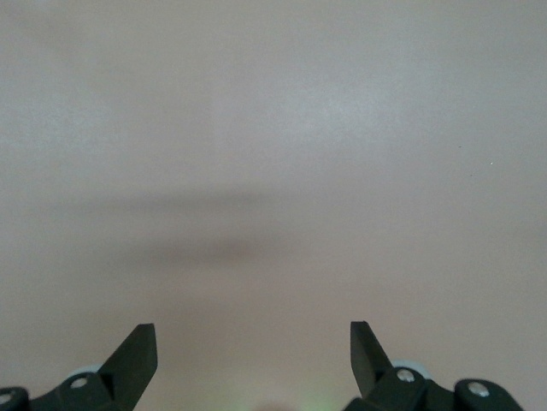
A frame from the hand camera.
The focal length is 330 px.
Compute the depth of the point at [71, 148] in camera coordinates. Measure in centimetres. Estimated at 60.9cm.
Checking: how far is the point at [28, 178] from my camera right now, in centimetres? It's 62.2cm away.
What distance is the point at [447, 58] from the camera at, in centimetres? Its depth is about 56.0cm.
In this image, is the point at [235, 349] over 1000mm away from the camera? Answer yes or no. no
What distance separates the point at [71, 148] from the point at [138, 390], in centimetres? About 60.9cm apart.
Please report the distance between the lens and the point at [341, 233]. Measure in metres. I'd estimate 0.624m.
